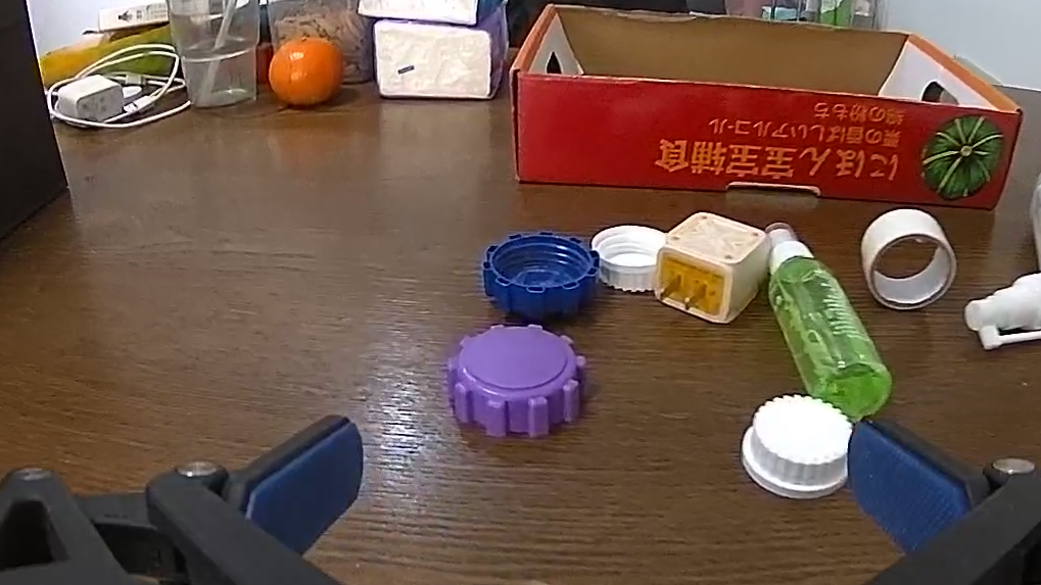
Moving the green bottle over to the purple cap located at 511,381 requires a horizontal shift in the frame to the left.
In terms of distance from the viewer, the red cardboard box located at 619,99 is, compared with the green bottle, farther.
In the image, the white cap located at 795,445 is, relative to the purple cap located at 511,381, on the right.
